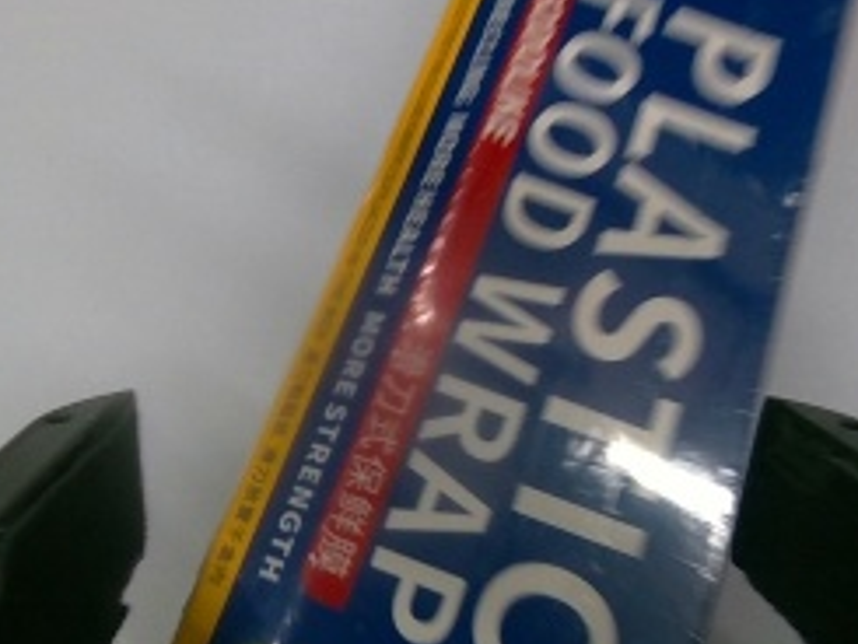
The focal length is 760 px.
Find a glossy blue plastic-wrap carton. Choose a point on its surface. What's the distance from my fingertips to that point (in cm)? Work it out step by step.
Where the fingertips would meet: at (423, 446), depth ≈ 11.2 cm
Glossy blue plastic-wrap carton: at (600, 456), depth ≈ 7.9 cm
Forward = object depth - fingertip depth = 7.9 - 11.2 = -3.3 cm
Right of the fingertips ≈ 1.6 cm
Down from the fingertips ≈ -0.1 cm
Distance = √(forward² + right² + down²) = √((-3.3)² + 1.6² + (-0.1)²) = 3.7 cm
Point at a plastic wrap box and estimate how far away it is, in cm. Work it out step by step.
Pixel: (569, 386)
Edge pixels: (297, 353), (739, 476)
Size in the image = √((739 - 297)² + (476 - 353)²) = 459 px
Actual size ≈ 4.9 cm
Distance from the camera = focal length × actual size / size in the image = 760 × 4.9 / 459 = 8.1 cm
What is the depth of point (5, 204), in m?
0.16
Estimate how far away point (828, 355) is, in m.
0.14
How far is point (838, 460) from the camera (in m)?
0.08
